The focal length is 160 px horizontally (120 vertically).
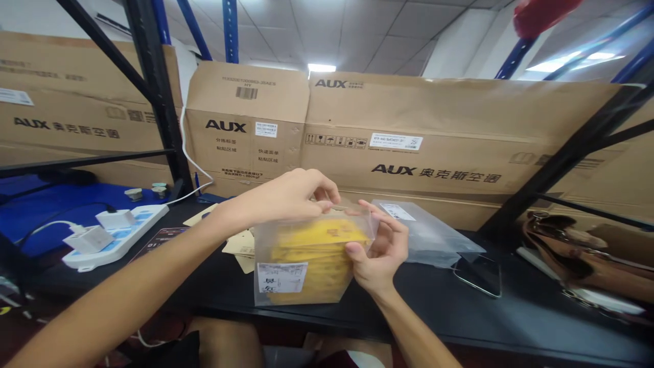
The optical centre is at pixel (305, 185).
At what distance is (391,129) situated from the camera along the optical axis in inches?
18.03

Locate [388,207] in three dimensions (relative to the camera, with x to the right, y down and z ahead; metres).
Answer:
(0.253, 0.089, 0.493)

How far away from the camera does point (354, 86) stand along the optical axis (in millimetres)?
432

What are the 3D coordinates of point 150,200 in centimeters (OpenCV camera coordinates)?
(-55.8, 7.3, 57.8)

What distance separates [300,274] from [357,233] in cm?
10.4

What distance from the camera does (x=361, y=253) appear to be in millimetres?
190

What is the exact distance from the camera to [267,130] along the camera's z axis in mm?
479

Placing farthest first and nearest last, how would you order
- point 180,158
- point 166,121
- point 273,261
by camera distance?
point 180,158 → point 166,121 → point 273,261

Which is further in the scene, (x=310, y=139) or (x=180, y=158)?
(x=180, y=158)

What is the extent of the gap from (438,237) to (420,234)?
0.039 meters

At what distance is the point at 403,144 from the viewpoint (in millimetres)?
469

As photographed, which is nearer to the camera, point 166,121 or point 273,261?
point 273,261

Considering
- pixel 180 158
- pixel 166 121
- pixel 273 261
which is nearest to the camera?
pixel 273 261

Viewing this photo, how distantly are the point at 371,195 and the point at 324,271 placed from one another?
14.86 inches

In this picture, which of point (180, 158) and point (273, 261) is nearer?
point (273, 261)

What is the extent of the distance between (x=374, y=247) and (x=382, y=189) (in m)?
0.334

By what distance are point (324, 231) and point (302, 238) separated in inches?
1.29

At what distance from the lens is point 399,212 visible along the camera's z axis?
46.5 cm

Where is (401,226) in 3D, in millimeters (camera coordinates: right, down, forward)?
(123, 71, 207)

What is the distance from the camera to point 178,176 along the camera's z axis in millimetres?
578

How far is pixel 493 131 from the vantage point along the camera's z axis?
447 millimetres

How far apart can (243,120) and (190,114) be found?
0.525ft

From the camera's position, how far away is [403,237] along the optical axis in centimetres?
20.7
